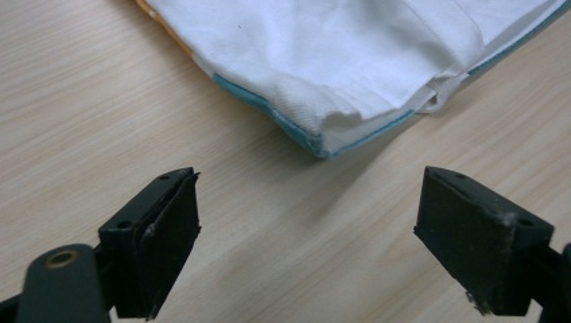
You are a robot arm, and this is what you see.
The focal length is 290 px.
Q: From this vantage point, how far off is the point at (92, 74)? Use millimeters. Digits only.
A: 188
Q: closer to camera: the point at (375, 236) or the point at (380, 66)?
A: point at (375, 236)
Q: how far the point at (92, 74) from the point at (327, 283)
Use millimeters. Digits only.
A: 191
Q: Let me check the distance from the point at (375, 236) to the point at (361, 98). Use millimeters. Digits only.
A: 73
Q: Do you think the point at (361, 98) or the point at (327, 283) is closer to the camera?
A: point at (327, 283)
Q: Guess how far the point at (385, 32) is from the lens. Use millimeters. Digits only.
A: 185
